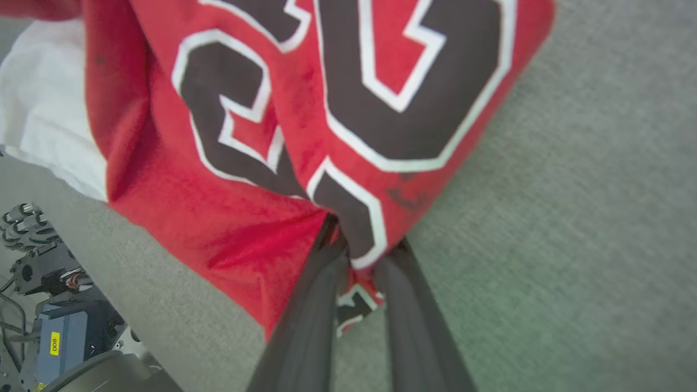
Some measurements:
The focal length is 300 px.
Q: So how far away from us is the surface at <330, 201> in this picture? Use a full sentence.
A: The surface at <330, 201> has a depth from the camera of 2.9 in.
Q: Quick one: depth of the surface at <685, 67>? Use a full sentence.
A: The surface at <685, 67> is at a depth of 3.3 in.
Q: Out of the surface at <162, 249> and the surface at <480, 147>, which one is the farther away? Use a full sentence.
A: Between the surface at <162, 249> and the surface at <480, 147>, the one lying at greater depth is the surface at <162, 249>.
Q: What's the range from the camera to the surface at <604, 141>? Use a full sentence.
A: The distance between the camera and the surface at <604, 141> comes out to 3.5 in.
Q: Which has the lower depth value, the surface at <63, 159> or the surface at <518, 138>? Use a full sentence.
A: When the surface at <63, 159> and the surface at <518, 138> are compared by distance to the camera, the closer is the surface at <518, 138>.
